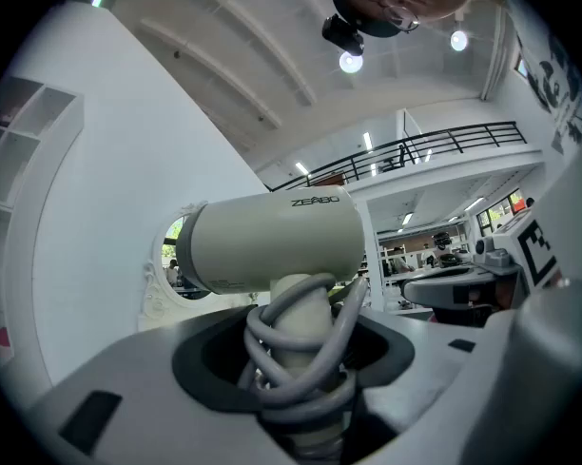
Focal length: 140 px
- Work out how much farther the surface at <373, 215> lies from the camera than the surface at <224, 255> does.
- 3.47 m
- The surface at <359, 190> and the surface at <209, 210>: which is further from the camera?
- the surface at <359, 190>
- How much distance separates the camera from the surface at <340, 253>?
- 0.09 m
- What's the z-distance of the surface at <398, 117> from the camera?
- 2.95 m
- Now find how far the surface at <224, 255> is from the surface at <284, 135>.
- 5.51 m
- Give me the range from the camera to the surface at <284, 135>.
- 4.44 m
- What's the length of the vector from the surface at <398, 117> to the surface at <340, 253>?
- 5.45 m
